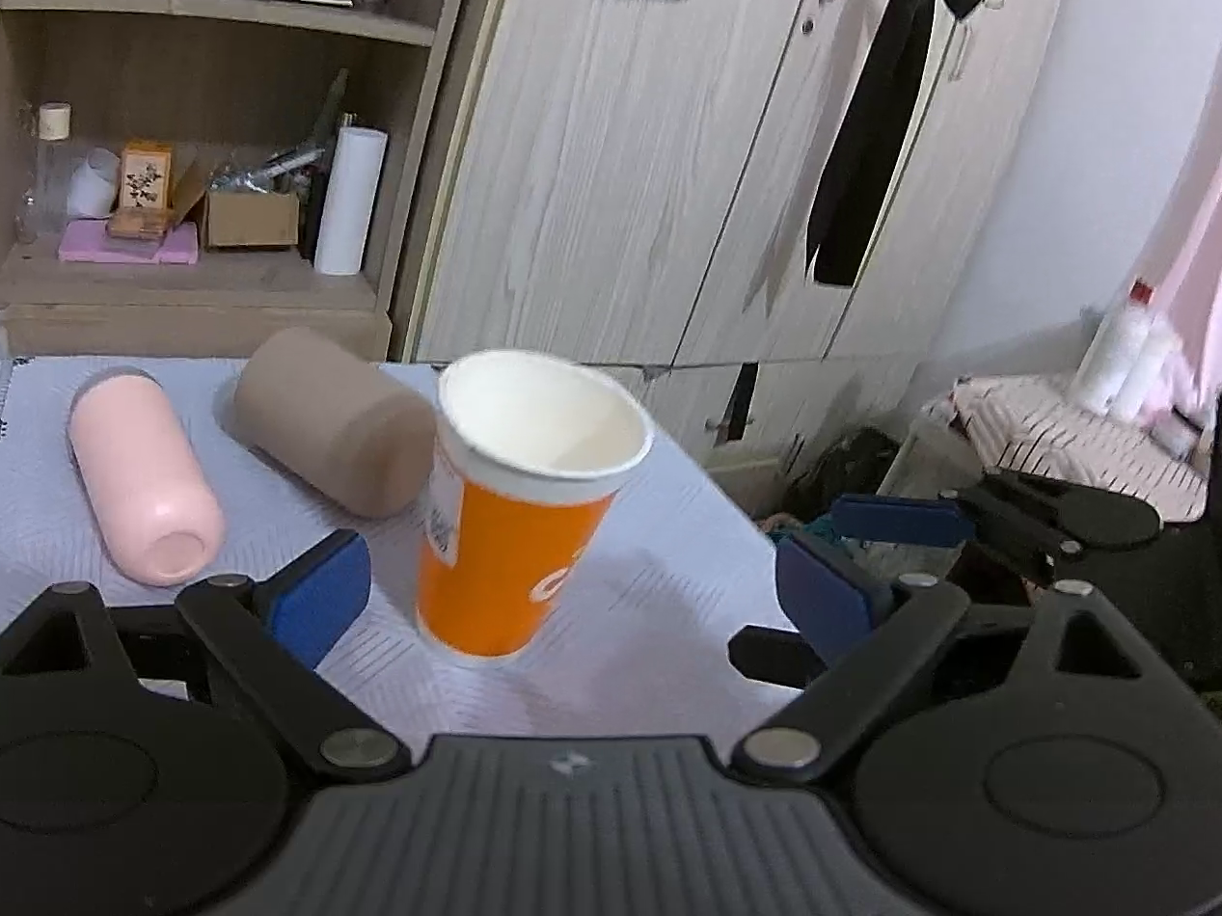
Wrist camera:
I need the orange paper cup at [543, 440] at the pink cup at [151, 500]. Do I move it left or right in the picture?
Left

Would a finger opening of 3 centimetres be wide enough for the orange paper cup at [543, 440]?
No

